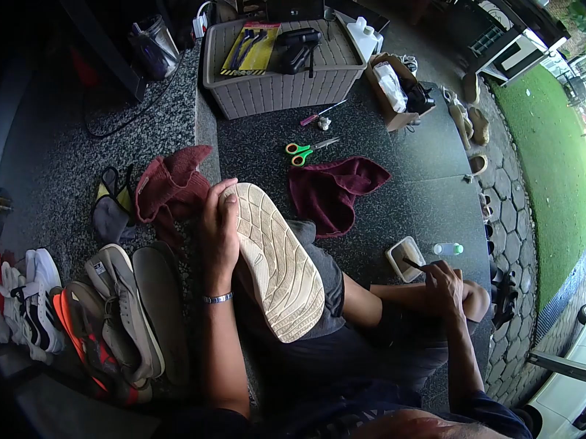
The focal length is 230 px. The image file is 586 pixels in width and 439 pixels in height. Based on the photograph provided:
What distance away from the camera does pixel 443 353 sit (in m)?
0.388

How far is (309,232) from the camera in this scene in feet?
1.407

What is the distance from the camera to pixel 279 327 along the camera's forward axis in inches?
12.86

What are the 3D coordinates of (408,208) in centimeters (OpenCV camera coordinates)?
(32.4, -3.4, 58.1)

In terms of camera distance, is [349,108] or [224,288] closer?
[224,288]

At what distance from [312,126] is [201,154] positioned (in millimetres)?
335

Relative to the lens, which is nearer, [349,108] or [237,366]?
[237,366]

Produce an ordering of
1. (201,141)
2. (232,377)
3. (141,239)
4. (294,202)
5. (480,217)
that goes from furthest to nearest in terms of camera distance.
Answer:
(480,217)
(294,202)
(201,141)
(141,239)
(232,377)

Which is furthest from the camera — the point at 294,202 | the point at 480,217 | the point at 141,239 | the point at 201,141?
the point at 480,217

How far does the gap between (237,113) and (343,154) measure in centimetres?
31.5

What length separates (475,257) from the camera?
2.371 feet

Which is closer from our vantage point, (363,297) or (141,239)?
(141,239)

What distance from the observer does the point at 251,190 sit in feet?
1.191

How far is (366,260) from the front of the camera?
0.558 m

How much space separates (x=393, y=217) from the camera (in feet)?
1.886

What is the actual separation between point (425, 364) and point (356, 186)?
478 mm

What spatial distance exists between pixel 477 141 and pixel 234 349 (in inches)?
56.82

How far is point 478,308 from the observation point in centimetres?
39.8

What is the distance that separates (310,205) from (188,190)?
293 mm

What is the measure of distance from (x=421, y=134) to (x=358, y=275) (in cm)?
65.3

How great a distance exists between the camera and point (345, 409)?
0.257 meters

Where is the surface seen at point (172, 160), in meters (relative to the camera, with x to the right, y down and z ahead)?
(-0.228, -0.110, 0.370)

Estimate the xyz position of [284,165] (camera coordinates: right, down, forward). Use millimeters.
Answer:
(-24, -140, 576)
